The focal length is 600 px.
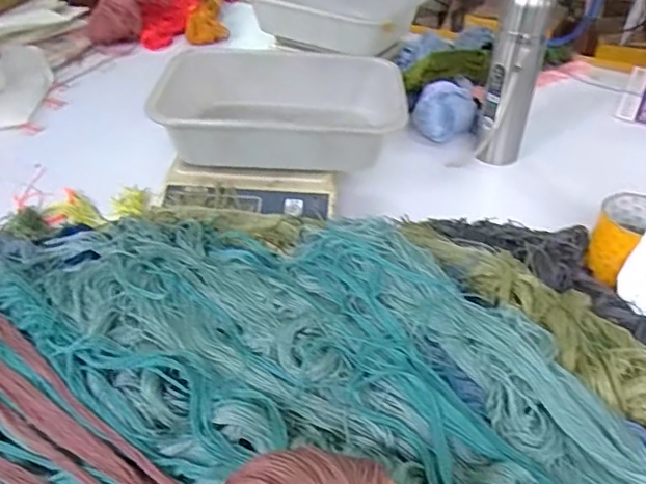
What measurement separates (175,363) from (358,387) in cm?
13.9

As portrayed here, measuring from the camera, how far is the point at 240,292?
49.0 cm

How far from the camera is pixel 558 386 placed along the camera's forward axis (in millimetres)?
418

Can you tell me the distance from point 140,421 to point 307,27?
0.679 meters

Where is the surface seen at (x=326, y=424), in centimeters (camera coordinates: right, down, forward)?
(0.3, 12.8, 41.8)

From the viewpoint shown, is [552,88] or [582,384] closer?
[582,384]

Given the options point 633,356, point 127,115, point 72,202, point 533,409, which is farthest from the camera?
point 127,115

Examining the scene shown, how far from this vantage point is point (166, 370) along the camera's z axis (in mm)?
448

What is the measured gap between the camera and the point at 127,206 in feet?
2.357

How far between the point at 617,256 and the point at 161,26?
3.033ft

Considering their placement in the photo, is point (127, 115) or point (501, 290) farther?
point (127, 115)

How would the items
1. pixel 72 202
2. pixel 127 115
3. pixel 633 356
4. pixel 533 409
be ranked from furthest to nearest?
pixel 127 115 → pixel 72 202 → pixel 633 356 → pixel 533 409

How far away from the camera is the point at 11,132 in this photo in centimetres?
85.2

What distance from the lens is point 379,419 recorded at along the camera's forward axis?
16.32 inches

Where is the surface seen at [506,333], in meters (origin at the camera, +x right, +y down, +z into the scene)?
(0.137, 0.069, 0.446)

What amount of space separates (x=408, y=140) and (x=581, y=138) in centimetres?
27.3

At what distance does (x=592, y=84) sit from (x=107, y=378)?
0.954 m

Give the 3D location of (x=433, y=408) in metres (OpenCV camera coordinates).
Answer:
(0.076, 0.114, 0.409)

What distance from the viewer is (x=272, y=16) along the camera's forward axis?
933 mm

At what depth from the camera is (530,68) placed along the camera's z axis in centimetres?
75.3

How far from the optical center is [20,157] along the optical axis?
0.830m

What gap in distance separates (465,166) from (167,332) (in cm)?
52.9

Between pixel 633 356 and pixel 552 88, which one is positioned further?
pixel 552 88
